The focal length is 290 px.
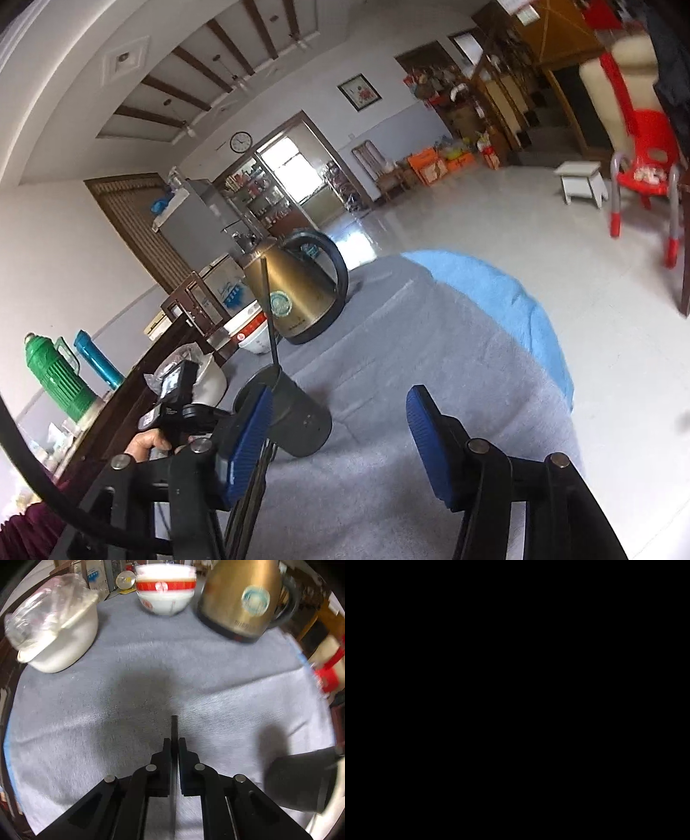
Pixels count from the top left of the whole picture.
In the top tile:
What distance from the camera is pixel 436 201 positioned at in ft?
10.006

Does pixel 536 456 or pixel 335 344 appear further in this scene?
pixel 335 344

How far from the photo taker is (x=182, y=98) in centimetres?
252.0

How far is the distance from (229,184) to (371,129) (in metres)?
2.507

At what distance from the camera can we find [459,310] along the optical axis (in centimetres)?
33.8

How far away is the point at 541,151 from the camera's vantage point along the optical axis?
2027 mm

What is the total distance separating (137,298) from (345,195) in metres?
3.678

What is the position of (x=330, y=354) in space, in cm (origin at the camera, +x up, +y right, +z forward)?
(-12.6, -2.4, 48.1)

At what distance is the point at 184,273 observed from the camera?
2.869 metres

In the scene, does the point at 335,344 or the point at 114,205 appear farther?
the point at 114,205

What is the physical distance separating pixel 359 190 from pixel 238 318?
4314mm

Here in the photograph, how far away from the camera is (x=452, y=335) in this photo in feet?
1.089

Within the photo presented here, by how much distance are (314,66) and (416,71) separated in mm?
1713

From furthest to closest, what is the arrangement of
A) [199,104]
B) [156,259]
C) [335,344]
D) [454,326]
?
1. [199,104]
2. [156,259]
3. [335,344]
4. [454,326]

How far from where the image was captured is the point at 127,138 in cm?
233.0

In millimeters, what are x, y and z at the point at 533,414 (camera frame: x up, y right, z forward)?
(-102, 152, 177)

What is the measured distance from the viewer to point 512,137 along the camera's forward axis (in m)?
2.392

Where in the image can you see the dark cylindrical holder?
(296, 422)
